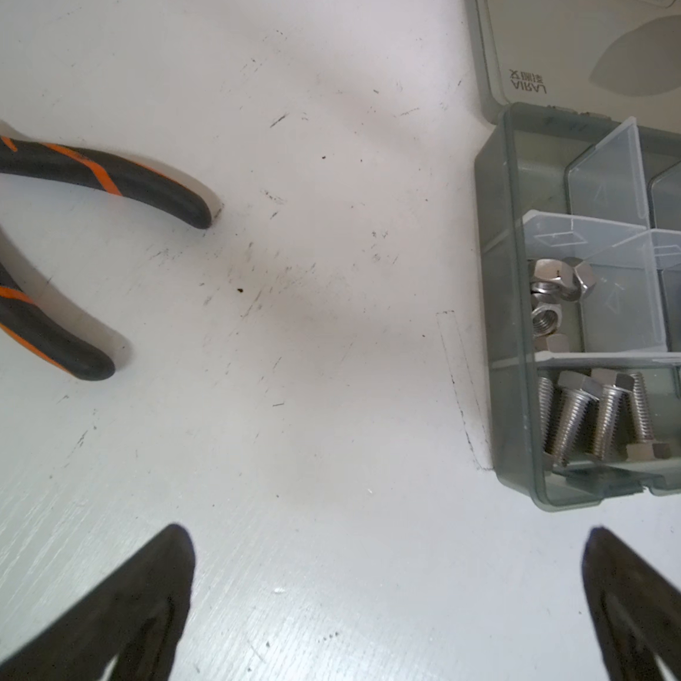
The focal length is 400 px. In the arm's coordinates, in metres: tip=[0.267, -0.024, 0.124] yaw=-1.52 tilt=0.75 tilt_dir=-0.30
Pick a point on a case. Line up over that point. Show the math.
Case: at (491, 341)
Going straight down, the gripper lands at: (322, 481)
Gap right in the image: about 0.093 m
Gap up in the image: about 0.069 m
Image right, in the arm's axes = (cos(yaw), sin(yaw)) = (cos(-1.52), sin(-1.52)) = (0.051, -0.999)
Image up, in the arm's axes = (-sin(yaw), cos(yaw)) = (0.999, 0.051)
Move = gap right * image right + gap up * image up = 0.093 * (0.051, -0.999) + 0.069 * (0.999, 0.051) = (0.074, -0.089) m
New position = tip + move = (0.267, -0.024) + (0.074, -0.089) = (0.341, -0.113) m
Length of the move = sqrt(0.074^2 + (-0.089)^2) = 0.116 m
Already lined up (within 0.02 m)? 0.116 >= 0.02, so no
